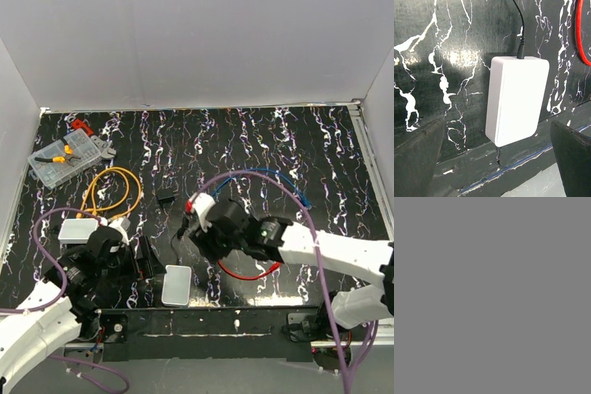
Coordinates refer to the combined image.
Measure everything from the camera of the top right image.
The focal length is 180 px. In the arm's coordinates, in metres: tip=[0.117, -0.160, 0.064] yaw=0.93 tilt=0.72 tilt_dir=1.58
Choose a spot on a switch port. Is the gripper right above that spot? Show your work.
Switch port: pixel (519, 57)
Where the gripper would land: (465, 98)
Offset right in the picture ≈ 0.059 m
Offset up in the picture ≈ 0.039 m
Picture right, in the arm's axes = (cos(yaw), sin(yaw)) = (cos(0.93), sin(0.93)) = (0.598, 0.802)
Picture up, in the arm's axes = (-sin(yaw), cos(yaw)) = (-0.802, 0.598)
Move = offset right * picture right + offset up * picture up = 0.059 * (0.598, 0.802) + 0.039 * (-0.802, 0.598) = (0.004, 0.071) m
New position = tip + move = (0.117, -0.160) + (0.004, 0.071) = (0.121, -0.089) m
Length of the move = sqrt(0.004^2 + 0.071^2) = 0.071 m
Lined up (within 0.02 m)? 0.071 >= 0.02, so no
